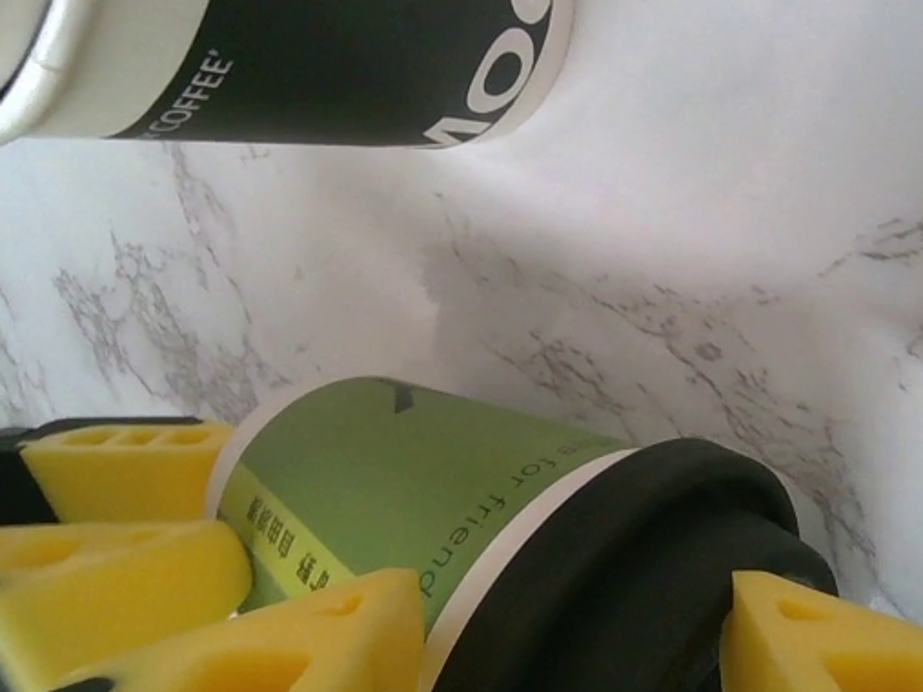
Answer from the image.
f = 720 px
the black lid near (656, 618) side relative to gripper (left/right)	Right.
